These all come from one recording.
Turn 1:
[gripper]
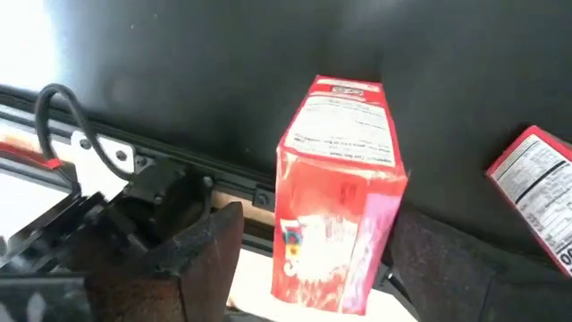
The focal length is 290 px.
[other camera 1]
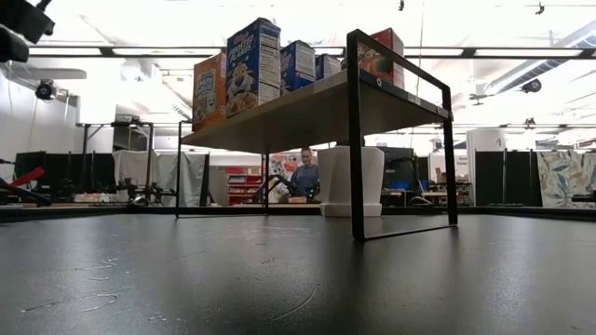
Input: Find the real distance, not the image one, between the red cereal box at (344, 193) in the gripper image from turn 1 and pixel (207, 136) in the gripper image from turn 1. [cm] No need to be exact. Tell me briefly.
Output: 16 centimeters
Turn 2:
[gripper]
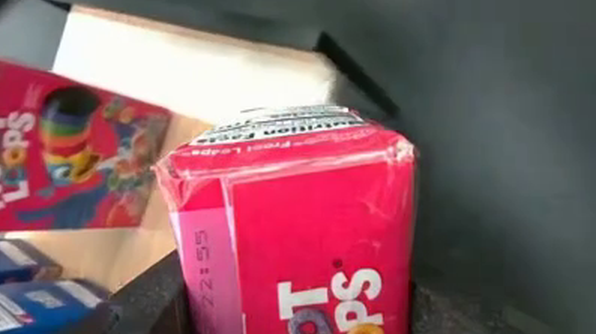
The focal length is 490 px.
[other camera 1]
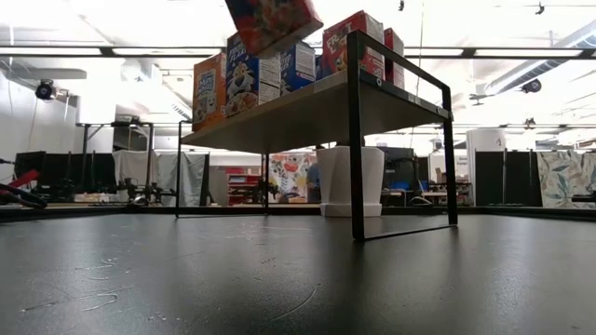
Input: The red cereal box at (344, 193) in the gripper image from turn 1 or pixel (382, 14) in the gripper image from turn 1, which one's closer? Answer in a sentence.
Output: The red cereal box at (344, 193) in the gripper image from turn 1 is the nearer one.
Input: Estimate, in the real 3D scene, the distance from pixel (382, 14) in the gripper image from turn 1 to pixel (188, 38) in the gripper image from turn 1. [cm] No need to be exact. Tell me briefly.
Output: About 12 centimeters.
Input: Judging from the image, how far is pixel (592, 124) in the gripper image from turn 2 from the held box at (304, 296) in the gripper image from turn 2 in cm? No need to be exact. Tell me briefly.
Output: Roughly 32 centimeters in a straight line.
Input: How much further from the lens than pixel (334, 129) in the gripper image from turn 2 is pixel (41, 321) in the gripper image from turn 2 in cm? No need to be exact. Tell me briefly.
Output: Roughly 13 centimeters.
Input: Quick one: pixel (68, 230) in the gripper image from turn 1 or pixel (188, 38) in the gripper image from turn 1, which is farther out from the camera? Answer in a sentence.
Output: It's pixel (188, 38) in the gripper image from turn 1.
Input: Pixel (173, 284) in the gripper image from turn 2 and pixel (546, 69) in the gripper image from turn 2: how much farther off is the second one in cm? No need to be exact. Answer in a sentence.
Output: The gap is 26 centimeters.
